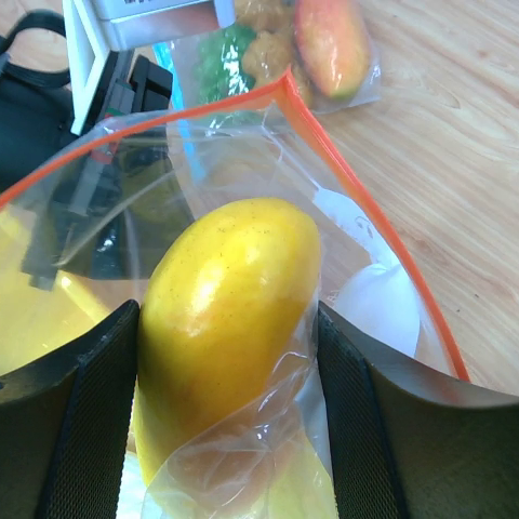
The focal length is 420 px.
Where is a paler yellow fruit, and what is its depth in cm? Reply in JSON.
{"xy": [230, 291], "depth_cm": 12.3}
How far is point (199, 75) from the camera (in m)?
0.360
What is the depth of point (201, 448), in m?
0.130
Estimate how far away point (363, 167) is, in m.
0.347
